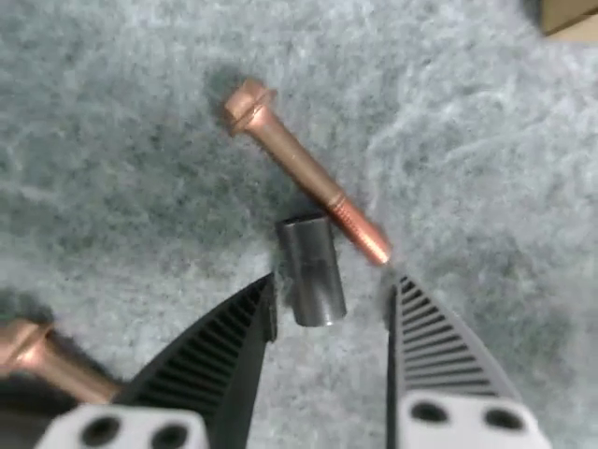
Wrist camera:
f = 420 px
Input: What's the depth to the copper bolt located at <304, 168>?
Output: It's 0.14 meters away.
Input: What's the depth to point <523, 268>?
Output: Somewhere near 0.16 meters.
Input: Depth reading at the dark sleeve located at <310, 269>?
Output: The camera is 0.13 meters from the dark sleeve located at <310, 269>.
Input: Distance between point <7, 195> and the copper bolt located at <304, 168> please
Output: It comes to 0.09 meters.
